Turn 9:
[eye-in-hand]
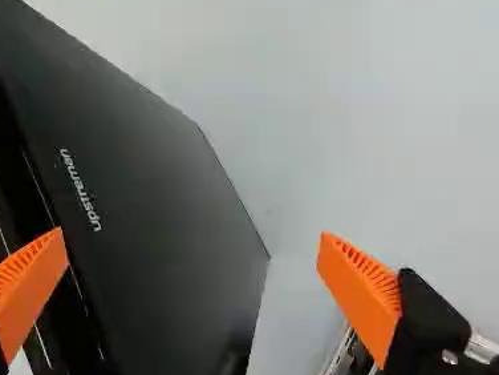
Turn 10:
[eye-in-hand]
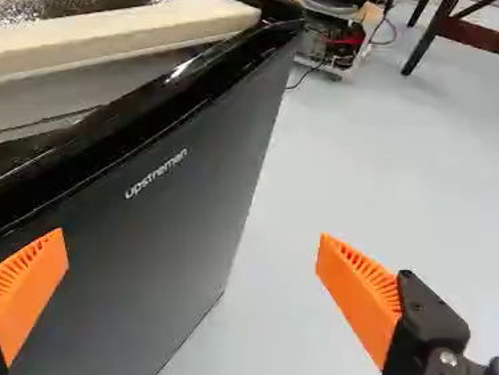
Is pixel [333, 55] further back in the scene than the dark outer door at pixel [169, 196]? yes
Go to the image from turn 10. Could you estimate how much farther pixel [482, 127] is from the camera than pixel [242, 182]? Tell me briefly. 124.5 cm more distance.
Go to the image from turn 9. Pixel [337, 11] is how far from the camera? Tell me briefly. Around 93.3 cm.
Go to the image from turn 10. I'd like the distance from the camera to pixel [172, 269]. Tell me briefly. It's 45.6 cm away.
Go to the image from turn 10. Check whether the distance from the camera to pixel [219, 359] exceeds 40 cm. yes
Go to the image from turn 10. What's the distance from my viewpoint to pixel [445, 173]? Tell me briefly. Its depth is about 146.8 cm.
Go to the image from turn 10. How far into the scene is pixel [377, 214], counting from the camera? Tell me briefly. It's roughly 126.4 cm from the lens.
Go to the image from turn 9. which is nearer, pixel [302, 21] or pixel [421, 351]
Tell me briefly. Pixel [421, 351], I think.
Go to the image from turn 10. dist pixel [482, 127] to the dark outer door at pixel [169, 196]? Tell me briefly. Just about 188.0 cm.
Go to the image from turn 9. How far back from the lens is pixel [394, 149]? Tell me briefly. It's roughly 92.1 cm from the lens.
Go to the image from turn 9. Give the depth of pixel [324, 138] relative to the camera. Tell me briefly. It's 93.9 cm away.
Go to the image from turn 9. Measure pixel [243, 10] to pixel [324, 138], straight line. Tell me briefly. approx 46.7 cm
